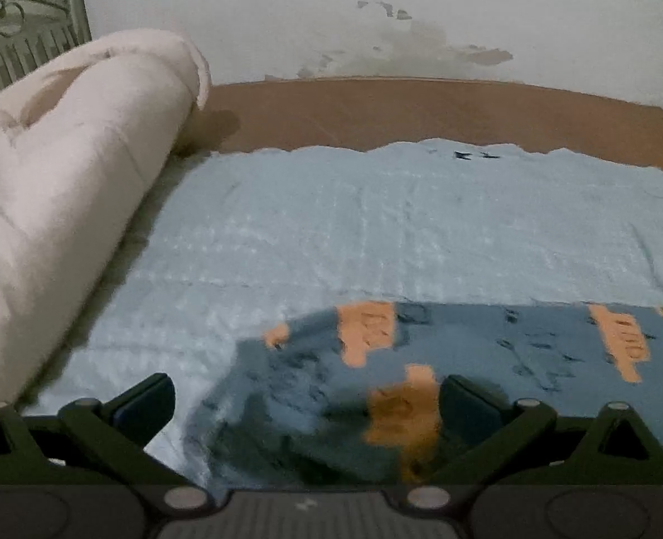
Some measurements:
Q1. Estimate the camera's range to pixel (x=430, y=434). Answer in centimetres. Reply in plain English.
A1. In this image, the depth of pixel (x=430, y=434) is roughly 20 cm.

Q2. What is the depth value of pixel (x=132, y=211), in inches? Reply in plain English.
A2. The depth of pixel (x=132, y=211) is 18 in.

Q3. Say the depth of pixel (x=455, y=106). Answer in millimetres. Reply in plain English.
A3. In camera coordinates, pixel (x=455, y=106) has a depth of 918 mm.

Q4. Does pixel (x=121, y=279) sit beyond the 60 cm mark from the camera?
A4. No.

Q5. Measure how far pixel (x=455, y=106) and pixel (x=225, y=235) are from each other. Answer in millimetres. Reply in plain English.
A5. The distance separating pixel (x=455, y=106) and pixel (x=225, y=235) is roughly 728 mm.

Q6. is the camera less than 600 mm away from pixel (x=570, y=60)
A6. No.

